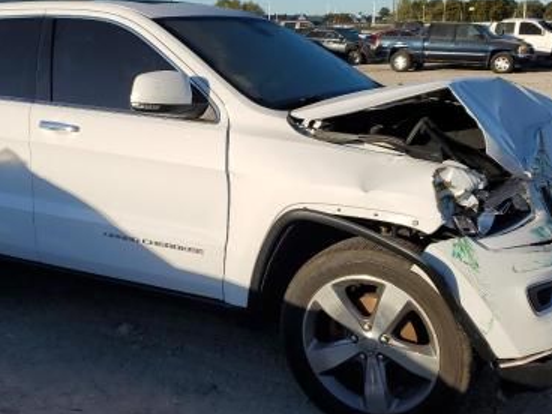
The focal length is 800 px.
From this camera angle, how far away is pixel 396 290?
10.7 feet

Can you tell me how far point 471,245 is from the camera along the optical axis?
3.09m

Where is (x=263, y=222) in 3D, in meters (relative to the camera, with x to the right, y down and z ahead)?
(-0.06, 0.07, 3.52)

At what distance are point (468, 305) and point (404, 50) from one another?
25.5 m

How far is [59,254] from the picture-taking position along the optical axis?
414 cm

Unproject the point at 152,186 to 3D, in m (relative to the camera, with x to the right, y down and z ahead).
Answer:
(-0.59, -0.10, 3.78)

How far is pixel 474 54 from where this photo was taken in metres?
27.0

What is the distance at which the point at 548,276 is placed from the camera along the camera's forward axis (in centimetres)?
309

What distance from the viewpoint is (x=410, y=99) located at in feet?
11.5

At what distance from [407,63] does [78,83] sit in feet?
80.6

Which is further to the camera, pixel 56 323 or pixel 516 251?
pixel 56 323

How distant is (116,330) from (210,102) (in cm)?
157

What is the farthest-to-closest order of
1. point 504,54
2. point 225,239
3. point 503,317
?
point 504,54, point 225,239, point 503,317

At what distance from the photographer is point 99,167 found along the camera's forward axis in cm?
392

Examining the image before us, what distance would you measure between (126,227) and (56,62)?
104 cm

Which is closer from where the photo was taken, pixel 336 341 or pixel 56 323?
pixel 336 341

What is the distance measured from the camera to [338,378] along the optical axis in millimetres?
3546

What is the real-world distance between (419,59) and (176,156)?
25.0 meters

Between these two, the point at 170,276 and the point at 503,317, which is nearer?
the point at 503,317

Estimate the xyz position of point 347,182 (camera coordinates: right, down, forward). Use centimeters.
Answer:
(29, -10, 331)

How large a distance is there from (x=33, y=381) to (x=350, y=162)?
191cm

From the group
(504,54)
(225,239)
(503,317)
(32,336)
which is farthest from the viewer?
(504,54)

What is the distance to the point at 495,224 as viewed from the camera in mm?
3203
